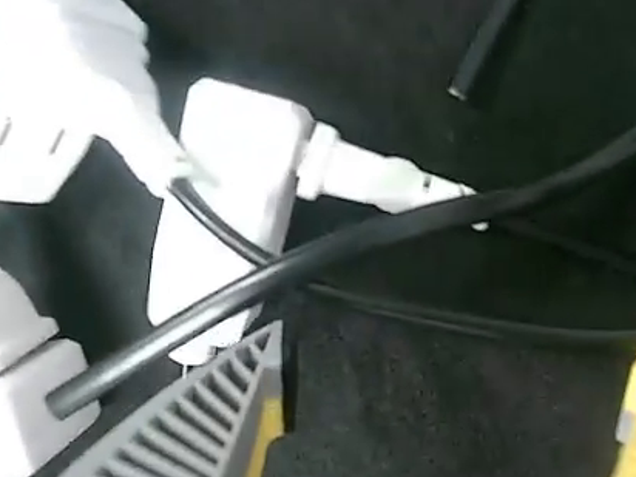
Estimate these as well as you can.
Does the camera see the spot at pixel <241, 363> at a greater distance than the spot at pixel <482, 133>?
no
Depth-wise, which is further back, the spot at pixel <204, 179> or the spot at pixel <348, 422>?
spot at pixel <348, 422>
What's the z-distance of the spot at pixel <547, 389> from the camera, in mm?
150
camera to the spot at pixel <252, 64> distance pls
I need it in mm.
155
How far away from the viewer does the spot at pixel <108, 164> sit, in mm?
162
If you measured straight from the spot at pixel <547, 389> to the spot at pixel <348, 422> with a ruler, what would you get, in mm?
44
